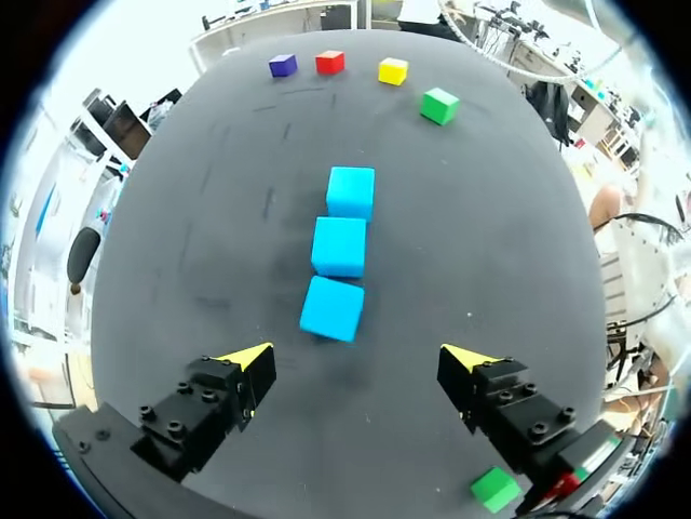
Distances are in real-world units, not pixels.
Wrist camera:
**Question:** Next, the distance between the point at (289, 385) and the point at (364, 425). Use a full sentence.
**Answer:** The direct distance between the point at (289, 385) and the point at (364, 425) works out to 5.8cm.

**Question:** Tell me the distance from the viewpoint to the point at (474, 94). Use a full sentence.
**Answer:** From the lens, the point at (474, 94) is about 23.4cm away.

**Question:** Please estimate how far the point at (491, 337) lies from the point at (474, 94). Use a full sentence.
**Answer:** A straight line from the point at (491, 337) to the point at (474, 94) would be 33.0cm long.

**Question:** How far does the point at (347, 448) sit from the point at (434, 130)? Use a full sentence.
**Answer:** The distance separating the point at (434, 130) and the point at (347, 448) is roughly 29.7cm.

**Question:** what's the gap in depth from the point at (491, 337) to the point at (434, 130)
Use a full sentence.
**Answer:** The point at (434, 130) is farther from the camera than the point at (491, 337) by 6.0cm.

**Question:** What's the camera's distance to the point at (289, 385)? Use a full sentence.
**Answer:** Looking through the camera, the point at (289, 385) is about 13.6cm away.

**Question:** What's the depth to the point at (324, 320)? Use a full sentence.
**Answer:** The point at (324, 320) is at a depth of 12.1cm.

